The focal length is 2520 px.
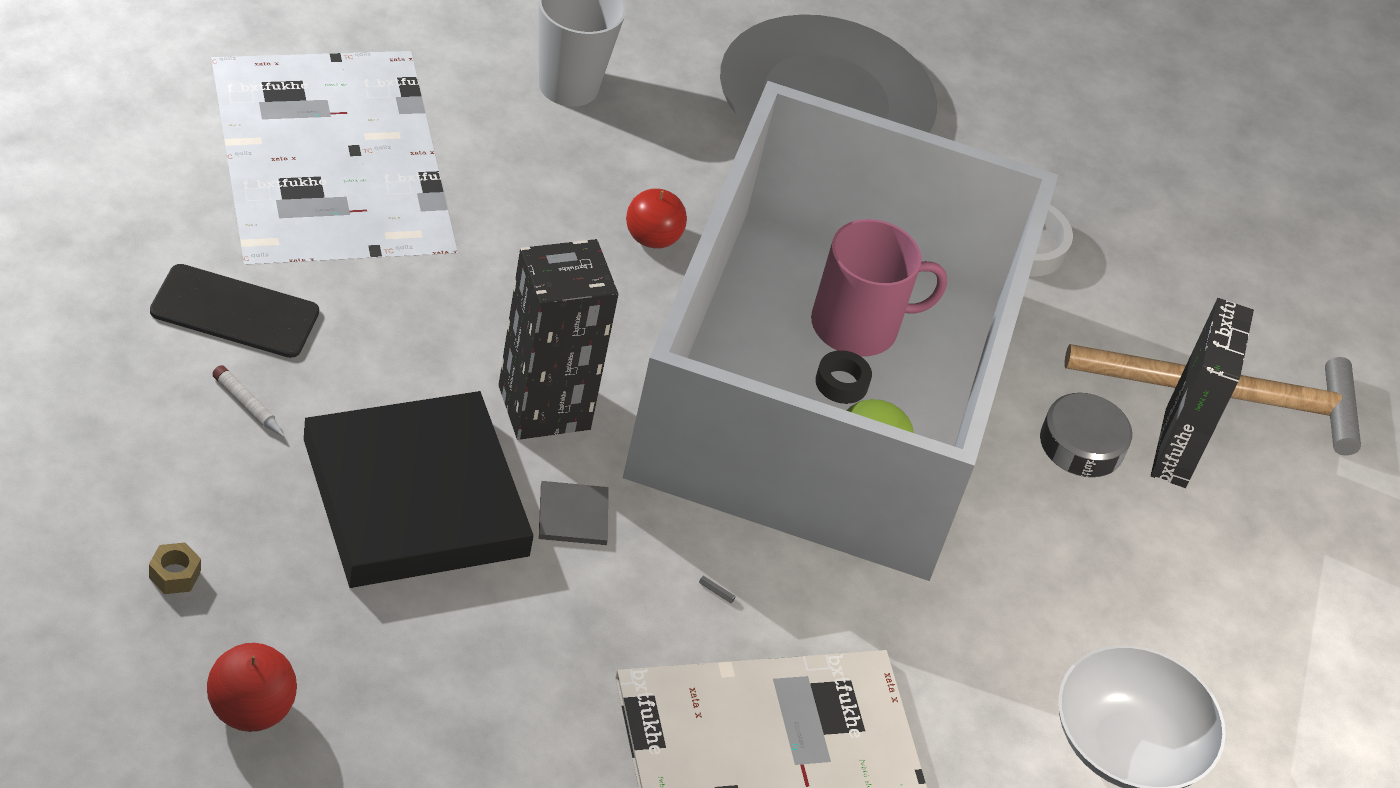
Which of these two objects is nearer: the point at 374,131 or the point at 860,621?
the point at 860,621

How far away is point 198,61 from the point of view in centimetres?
261.3

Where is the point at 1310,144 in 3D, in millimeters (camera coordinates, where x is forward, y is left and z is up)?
(2820, -684, 280)

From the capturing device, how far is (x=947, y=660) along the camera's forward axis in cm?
226.5

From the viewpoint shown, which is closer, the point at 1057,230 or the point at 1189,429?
the point at 1189,429

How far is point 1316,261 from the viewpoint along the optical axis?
2695mm

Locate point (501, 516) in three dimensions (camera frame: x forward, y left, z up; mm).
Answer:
(2247, 177, -109)

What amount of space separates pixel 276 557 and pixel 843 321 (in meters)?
0.607

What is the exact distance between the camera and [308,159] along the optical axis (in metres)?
2.546

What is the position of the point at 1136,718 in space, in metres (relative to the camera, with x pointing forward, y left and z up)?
(2.253, -0.391, -0.291)

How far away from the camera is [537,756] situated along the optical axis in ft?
6.981

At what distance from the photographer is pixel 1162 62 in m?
2.872

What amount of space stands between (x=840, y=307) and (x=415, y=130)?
493 millimetres

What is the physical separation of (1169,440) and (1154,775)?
354mm

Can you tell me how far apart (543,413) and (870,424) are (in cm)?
32.0

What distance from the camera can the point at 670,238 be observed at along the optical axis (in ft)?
8.254

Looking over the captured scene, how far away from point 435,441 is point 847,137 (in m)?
0.525

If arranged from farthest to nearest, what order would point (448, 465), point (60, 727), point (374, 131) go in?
point (374, 131) → point (448, 465) → point (60, 727)

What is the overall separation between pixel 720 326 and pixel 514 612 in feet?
1.355

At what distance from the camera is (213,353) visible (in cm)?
235.9

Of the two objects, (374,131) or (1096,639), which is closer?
(1096,639)

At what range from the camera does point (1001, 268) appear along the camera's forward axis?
2550 millimetres

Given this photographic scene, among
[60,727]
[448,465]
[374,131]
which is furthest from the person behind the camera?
[374,131]
